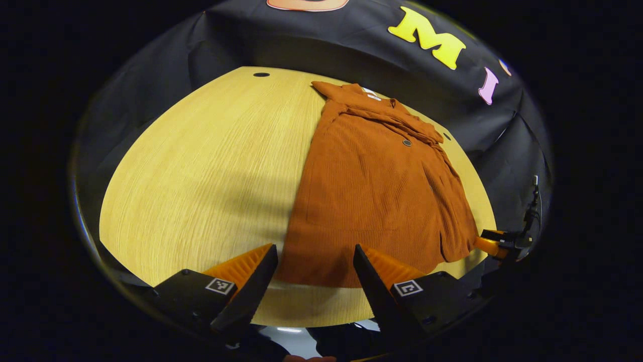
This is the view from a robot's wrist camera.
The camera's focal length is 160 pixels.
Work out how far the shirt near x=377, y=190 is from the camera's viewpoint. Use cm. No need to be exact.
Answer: 21
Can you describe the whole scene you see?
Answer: A rust-brown garment is spread out over the right part of a pale wooden table. My two black and orange gripper fingers reach in from the bottom, and another black and orange gripper is at the right edge of the table. Behind the table is dark fabric with large colourful letters on it.
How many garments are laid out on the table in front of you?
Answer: One.
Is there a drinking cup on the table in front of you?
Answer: No.
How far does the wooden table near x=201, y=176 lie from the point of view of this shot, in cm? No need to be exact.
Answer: 15
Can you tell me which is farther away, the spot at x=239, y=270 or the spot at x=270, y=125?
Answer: spot at x=270, y=125
